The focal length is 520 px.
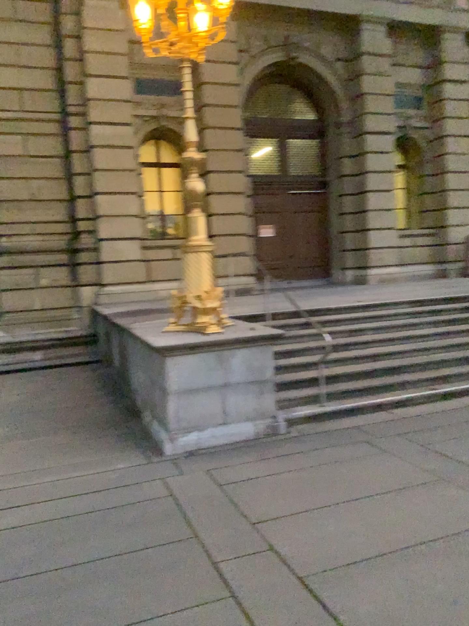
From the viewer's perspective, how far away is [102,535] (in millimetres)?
3623

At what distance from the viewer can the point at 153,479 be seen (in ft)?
15.0

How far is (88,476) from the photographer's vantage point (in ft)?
15.3

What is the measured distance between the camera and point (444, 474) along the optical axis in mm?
4266

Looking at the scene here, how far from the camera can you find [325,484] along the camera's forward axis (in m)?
4.27

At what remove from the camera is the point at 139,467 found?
4.86 metres

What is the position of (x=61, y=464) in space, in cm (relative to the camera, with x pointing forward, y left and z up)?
(497, 165, -151)

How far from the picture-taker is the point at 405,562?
10.1 ft

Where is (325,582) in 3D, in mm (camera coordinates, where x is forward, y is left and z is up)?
(2953, -519, -1565)

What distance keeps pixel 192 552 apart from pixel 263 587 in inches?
23.1

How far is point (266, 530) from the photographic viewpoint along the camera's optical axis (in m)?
3.58

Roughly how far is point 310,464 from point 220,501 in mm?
1017

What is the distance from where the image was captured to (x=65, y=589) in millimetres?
3016

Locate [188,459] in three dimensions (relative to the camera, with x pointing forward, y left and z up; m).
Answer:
(4.99, 0.44, -1.47)
